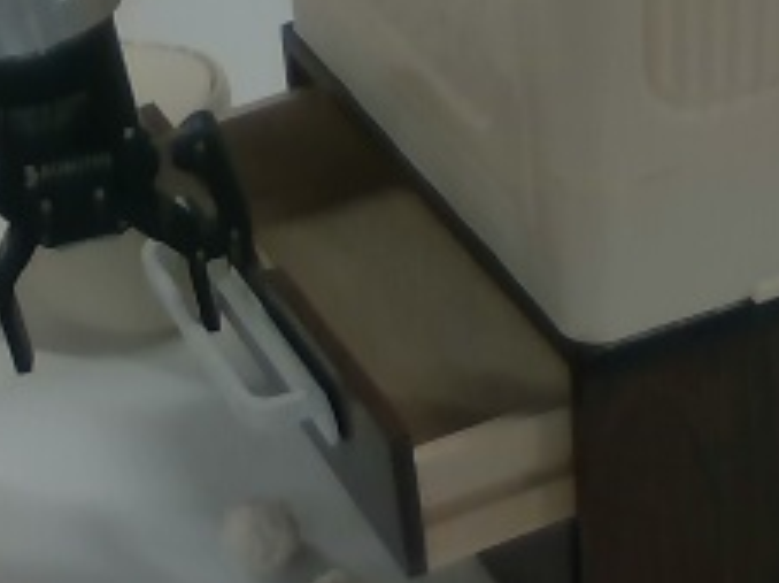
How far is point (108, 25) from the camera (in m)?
0.927
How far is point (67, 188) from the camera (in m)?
0.952
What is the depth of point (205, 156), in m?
0.946
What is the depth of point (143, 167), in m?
0.949
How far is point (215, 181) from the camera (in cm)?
95.2
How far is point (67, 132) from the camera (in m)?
0.913
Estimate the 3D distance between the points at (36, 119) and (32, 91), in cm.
1.3
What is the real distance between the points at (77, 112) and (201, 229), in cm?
9.9
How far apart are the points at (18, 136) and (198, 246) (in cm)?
10.6
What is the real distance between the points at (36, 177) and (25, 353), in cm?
9.2
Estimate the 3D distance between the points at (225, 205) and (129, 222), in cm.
4.5
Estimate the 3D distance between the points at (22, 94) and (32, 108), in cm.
0.8
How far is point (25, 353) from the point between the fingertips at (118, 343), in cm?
4.5
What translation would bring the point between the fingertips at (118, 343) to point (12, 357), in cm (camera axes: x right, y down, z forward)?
-5.1, 0.6, -0.6
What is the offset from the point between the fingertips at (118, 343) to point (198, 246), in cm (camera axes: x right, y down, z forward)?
3.8, -4.6, -3.7
